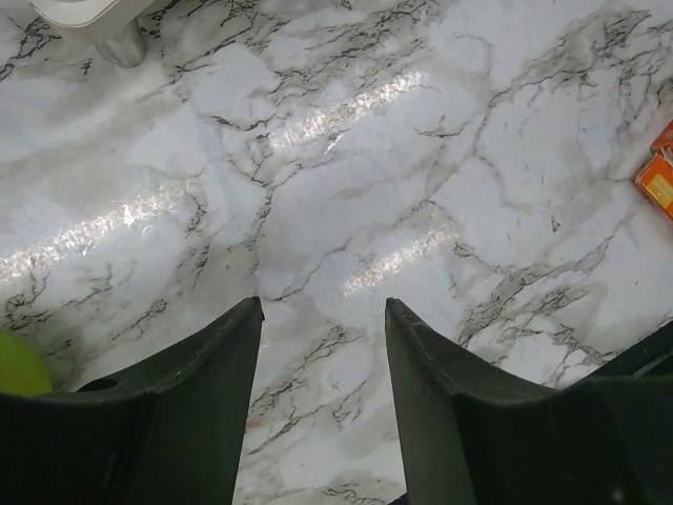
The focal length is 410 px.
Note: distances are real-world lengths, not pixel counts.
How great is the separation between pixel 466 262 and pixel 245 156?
0.142 metres

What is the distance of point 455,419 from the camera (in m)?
0.062

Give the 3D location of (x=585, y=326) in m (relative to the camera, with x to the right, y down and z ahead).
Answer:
(0.168, 0.047, 0.278)

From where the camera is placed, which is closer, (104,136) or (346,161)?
(104,136)

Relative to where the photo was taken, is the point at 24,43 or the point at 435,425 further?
the point at 24,43

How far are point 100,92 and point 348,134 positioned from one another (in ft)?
0.400

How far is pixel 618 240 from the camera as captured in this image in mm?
279

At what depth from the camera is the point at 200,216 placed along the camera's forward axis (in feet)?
0.683

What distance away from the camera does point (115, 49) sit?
18.0 cm

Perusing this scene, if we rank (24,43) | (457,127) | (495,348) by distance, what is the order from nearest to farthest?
(24,43), (457,127), (495,348)

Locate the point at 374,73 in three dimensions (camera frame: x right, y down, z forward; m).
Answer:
(0.019, -0.101, 0.224)

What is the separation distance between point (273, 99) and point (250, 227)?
0.221 feet

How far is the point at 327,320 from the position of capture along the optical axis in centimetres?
23.1

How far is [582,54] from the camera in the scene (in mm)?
257

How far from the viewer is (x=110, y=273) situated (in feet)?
0.655

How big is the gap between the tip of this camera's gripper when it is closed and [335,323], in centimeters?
8.5

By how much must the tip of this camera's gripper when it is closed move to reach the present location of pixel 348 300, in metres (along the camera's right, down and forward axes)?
(0.012, 0.005, 0.084)

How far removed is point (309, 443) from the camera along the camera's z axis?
235 millimetres

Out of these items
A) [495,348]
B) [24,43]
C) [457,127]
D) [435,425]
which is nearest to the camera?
[435,425]

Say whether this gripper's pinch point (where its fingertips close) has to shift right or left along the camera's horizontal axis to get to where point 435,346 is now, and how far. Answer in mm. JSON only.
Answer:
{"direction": "right", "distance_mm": 29}

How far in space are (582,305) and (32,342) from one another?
1.053 ft

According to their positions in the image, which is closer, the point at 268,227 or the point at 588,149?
the point at 268,227

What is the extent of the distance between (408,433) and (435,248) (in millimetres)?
154

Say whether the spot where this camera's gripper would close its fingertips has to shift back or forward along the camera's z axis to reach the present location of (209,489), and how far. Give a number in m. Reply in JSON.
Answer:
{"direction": "back", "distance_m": 0.058}

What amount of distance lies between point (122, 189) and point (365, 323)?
144 mm

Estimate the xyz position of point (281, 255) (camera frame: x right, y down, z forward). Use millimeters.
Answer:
(-31, -1, 220)

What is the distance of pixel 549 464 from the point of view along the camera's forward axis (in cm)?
4.2
